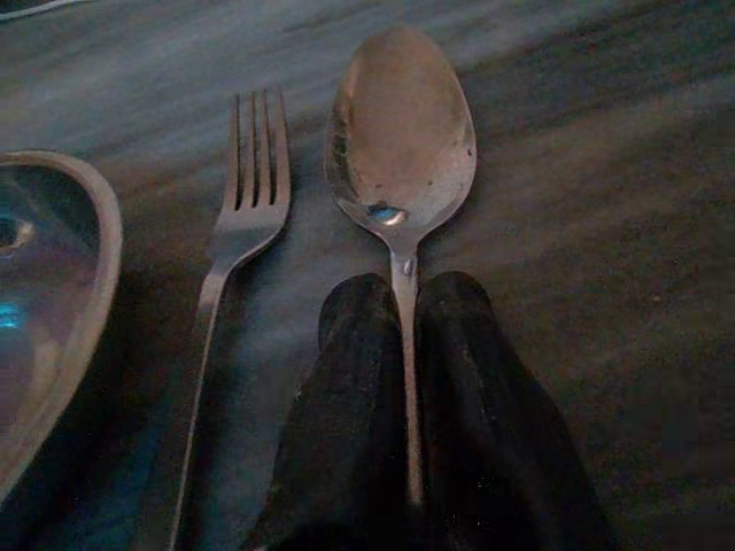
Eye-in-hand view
So how far away from us is the spoon located at (402, 137) in this picture (cm)? No need to be exact.
That's 13 centimetres.
Give the range difference of the spot at (593, 98) relative to the spot at (262, 392). (Unit: cm) No need to be exact.
Roughly 3 centimetres farther from the camera.
The fork located at (247, 207): more than 30 centimetres from the lens or not? Yes or no?
no
What's the z-distance of the spot at (270, 269) from the camera (cm)? No need to be exact.
It's roughly 12 centimetres from the lens.
Work out how far the spot at (459, 284) is from the camera's viewpoint. (Unit: cm) No need to be exact.
10 centimetres or so.
